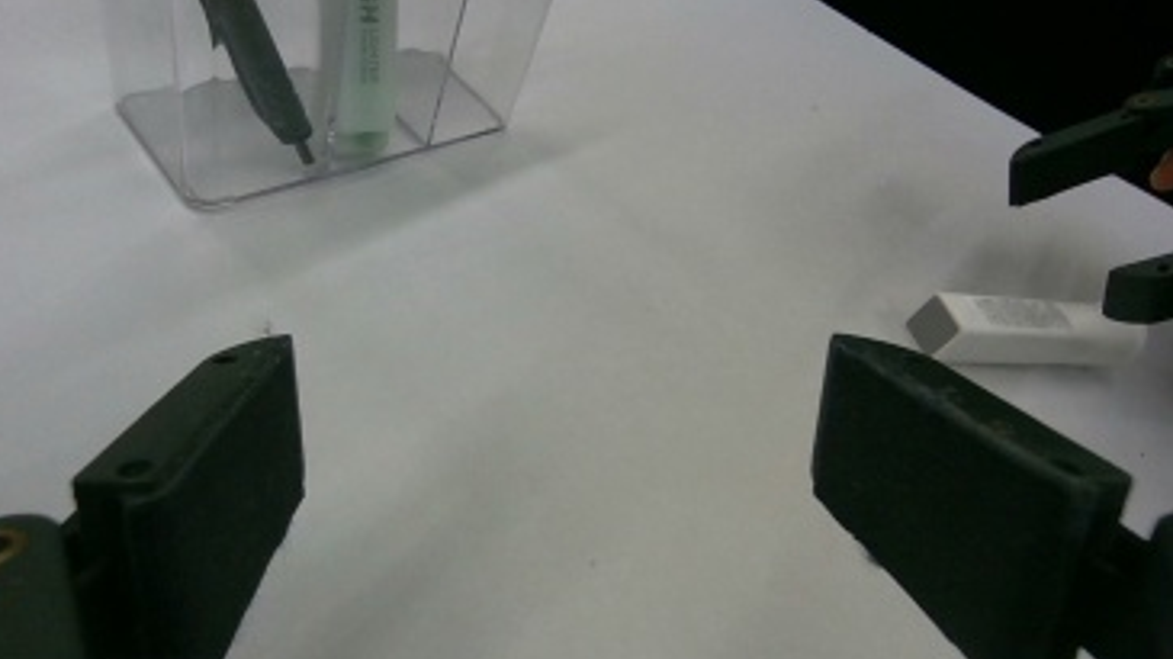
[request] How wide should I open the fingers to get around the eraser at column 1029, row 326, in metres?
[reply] About 0.024 m
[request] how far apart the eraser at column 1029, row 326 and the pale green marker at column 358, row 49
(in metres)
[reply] About 0.244 m
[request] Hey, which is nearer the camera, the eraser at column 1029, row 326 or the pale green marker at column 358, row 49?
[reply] The pale green marker
